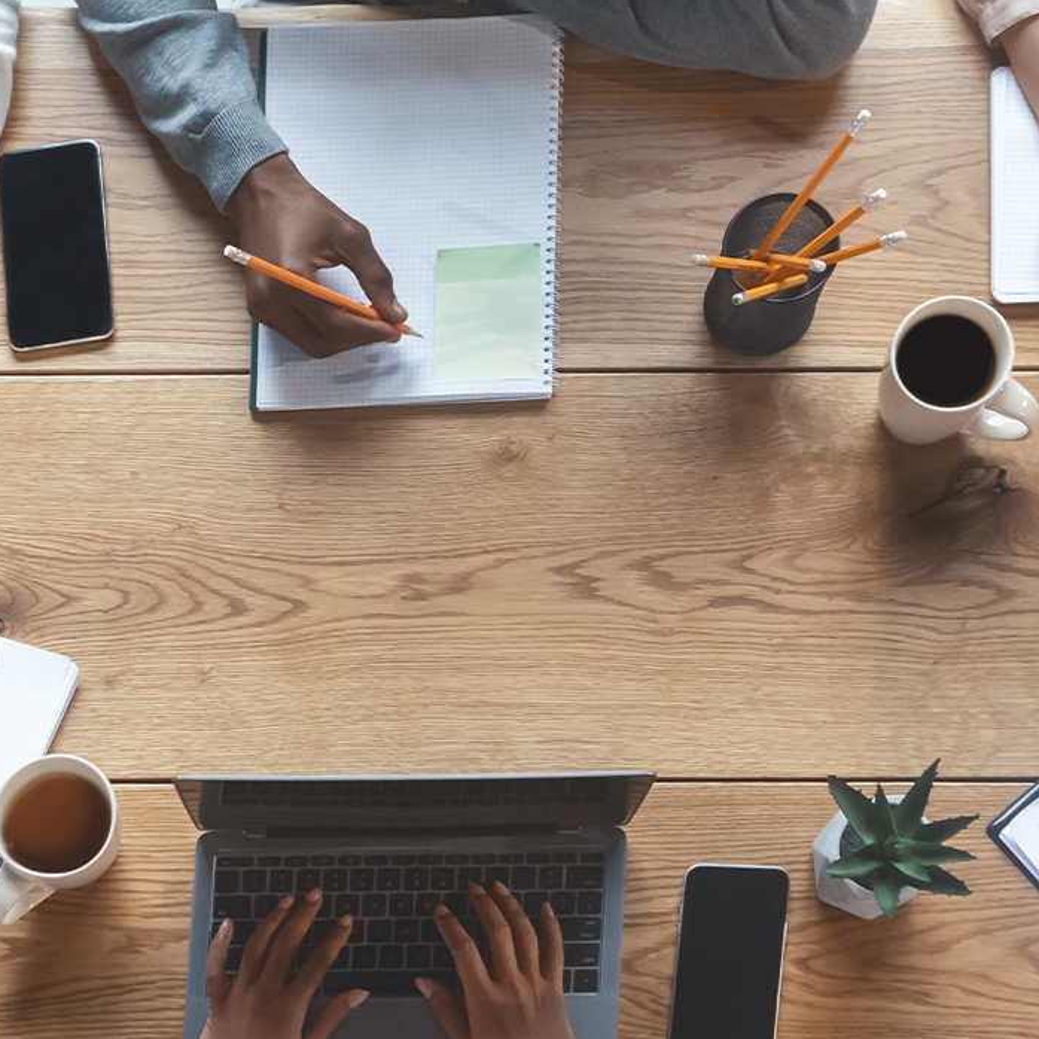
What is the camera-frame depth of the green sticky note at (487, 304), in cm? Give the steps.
Edge pixels: (487, 245), (487, 380)
True span parallel to the image plane ≈ 10.7 cm
Span in the image = 380 − 245 = 135 px
Focal length ≈ 1550 px
Distance = focal length × true span ÷ span in the image = 1550 × 10.7 ÷ 135 = 122.9 cm
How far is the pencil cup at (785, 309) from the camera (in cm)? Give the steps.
Edge pixels: (789, 194), (739, 353)
True span parallel to the image plane ≈ 12.7 cm
Span in the image = √((789 − 739)² + (353 − 194)²) = 167 px
Distance = focal length × true span ÷ span in the image = 1550 × 12.7 ÷ 167 = 117.9 cm
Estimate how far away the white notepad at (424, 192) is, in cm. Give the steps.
Edge pixels: (405, 20), (405, 405)
True span parallel to the image plane ≈ 31.2 cm
Span in the image = 405 − 20 = 385 px
Distance = focal length × true span ÷ span in the image = 1550 × 31.2 ÷ 385 = 125.6 cm
